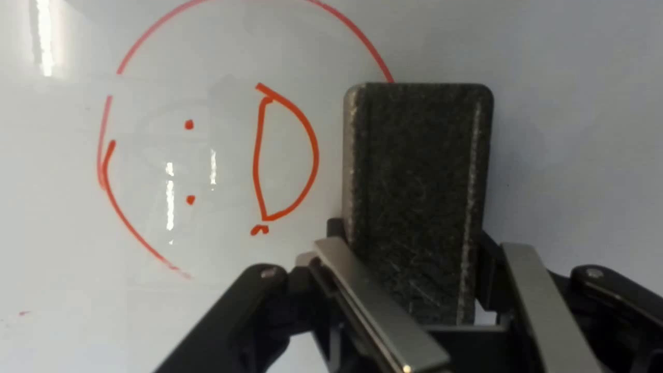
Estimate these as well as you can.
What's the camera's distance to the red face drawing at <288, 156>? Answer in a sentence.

I'd say 15.7 centimetres.

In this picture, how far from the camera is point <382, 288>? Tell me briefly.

10.0 centimetres or so.

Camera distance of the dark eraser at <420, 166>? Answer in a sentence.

The depth is 13.0 centimetres.

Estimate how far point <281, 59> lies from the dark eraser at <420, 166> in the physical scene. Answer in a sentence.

I get 6.9 centimetres.

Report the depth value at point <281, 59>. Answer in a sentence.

Point <281, 59> sits about 14.9 centimetres away.

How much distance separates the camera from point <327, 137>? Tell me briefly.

Around 15.7 centimetres.

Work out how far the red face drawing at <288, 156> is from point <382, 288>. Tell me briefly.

~7.6 centimetres

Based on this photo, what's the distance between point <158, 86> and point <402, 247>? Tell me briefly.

Close to 11.2 centimetres.

